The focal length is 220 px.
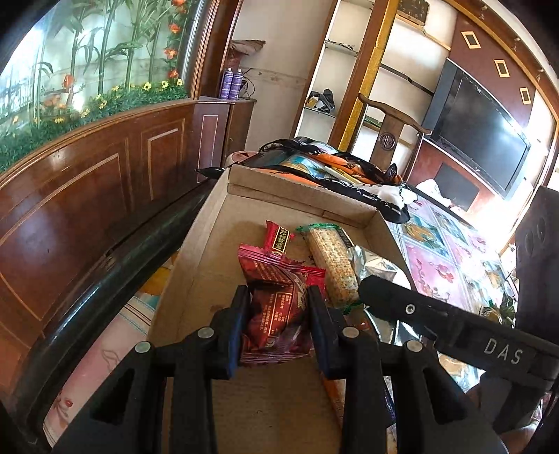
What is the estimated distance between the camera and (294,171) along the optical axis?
13.58 inches

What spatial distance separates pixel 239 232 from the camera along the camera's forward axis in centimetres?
21.9

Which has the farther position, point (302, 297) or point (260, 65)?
point (260, 65)

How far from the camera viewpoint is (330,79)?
1182mm

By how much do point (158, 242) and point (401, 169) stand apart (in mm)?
1751

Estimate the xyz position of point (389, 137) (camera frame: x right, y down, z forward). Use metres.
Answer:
(0.596, -0.527, 0.956)

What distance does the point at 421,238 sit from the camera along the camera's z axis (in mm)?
349

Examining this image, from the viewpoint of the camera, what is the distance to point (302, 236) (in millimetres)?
233

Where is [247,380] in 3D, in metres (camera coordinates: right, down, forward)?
(-0.020, 0.095, 0.116)

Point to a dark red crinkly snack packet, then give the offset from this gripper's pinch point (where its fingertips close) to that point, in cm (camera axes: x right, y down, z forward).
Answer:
(276, 311), offset (-0.1, 0.1, -3.4)

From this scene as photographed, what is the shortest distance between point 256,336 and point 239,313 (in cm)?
1.3

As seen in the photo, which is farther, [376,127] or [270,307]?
[376,127]

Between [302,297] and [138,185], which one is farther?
[138,185]

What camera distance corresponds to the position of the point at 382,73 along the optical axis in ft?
3.454

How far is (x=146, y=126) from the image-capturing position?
29.29 inches

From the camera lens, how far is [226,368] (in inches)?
2.46

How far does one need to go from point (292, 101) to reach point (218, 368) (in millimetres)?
1694

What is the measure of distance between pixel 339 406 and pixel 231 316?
100 mm
